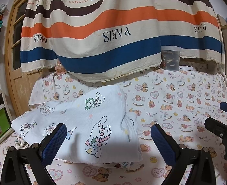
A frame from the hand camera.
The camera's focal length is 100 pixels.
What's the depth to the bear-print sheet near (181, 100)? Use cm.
Close to 35.1 cm.
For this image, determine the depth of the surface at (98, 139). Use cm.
Estimated at 12.7 cm.
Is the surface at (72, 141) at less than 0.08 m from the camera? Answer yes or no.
No
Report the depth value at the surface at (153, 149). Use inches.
About 7.4 in.
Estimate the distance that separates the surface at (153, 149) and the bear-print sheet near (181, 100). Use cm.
Close to 27.3 cm.
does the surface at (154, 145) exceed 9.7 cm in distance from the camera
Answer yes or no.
Yes
